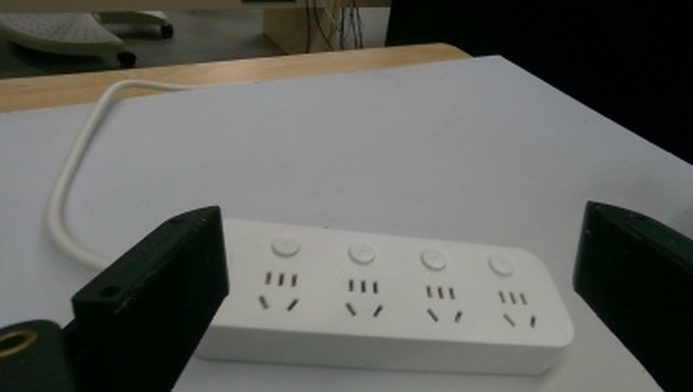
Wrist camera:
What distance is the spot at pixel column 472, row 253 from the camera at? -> 0.238 m
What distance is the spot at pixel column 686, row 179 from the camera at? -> 0.414 m
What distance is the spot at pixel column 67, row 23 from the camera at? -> 1.637 m
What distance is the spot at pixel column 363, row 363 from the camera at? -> 0.202 m
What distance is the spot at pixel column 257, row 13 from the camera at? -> 2.418 m
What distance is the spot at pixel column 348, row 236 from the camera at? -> 0.232 m
